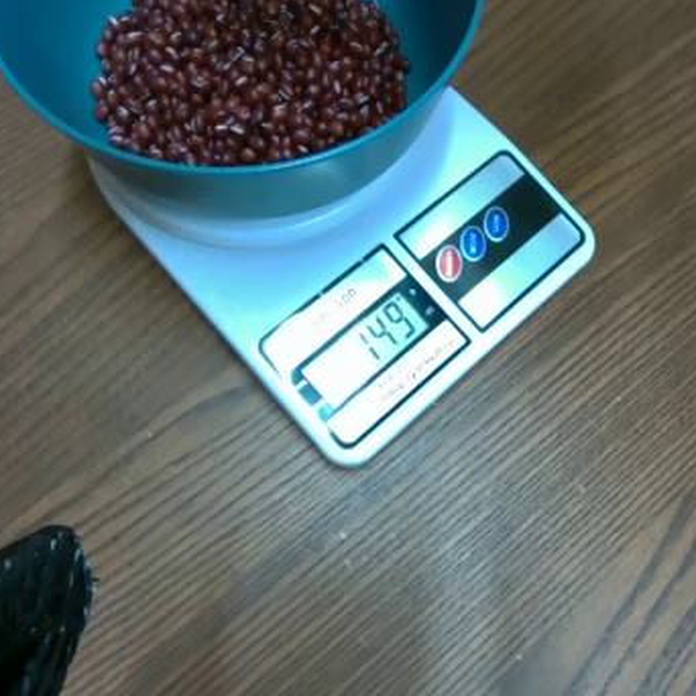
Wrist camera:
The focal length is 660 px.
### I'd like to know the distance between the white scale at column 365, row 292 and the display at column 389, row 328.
about 0.018 metres

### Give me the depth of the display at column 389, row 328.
about 0.269 metres

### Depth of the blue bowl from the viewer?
about 0.240 metres

